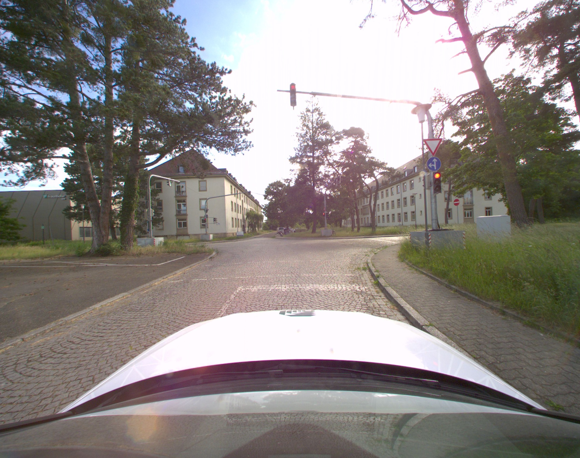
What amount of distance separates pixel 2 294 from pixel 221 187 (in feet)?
123

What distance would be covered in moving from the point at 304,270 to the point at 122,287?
5.54 meters

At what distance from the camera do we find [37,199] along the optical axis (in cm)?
4017

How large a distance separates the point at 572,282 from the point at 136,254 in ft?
55.9

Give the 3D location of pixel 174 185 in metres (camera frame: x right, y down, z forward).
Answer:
(-22.53, -7.87, 41.00)

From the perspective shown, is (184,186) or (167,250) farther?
(184,186)

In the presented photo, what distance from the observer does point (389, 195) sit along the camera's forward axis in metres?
59.5

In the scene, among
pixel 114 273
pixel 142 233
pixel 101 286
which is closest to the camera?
pixel 101 286

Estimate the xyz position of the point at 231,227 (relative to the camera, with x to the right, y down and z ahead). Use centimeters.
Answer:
(-1306, -7, 4524)

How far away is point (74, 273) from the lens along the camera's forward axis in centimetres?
836

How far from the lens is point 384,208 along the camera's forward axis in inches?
2459

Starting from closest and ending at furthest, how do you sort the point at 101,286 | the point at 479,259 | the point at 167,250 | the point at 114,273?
the point at 479,259
the point at 101,286
the point at 114,273
the point at 167,250

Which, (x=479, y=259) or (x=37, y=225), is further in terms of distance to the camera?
(x=37, y=225)

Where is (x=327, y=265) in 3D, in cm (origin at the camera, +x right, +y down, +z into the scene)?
(135, 149, 867)

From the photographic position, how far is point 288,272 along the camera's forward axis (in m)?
7.31

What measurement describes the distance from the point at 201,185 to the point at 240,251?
37.2m

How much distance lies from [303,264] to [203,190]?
37.8m

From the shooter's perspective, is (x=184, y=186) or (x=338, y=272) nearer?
(x=338, y=272)

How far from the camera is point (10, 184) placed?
1415 cm

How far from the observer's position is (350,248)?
14891 millimetres

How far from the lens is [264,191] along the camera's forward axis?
165ft

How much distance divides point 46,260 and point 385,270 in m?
17.5

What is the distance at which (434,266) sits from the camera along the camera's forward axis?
5827 millimetres
